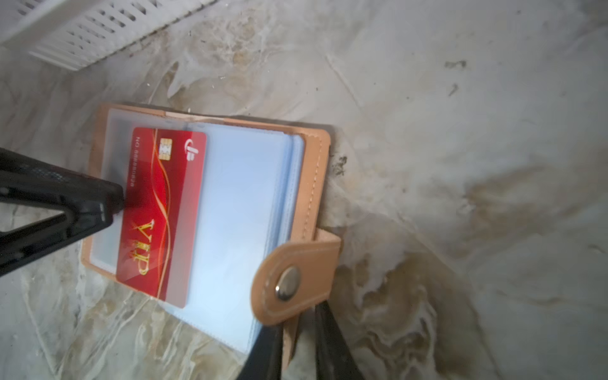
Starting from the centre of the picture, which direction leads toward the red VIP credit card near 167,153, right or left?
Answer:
left
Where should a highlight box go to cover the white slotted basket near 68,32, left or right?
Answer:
left
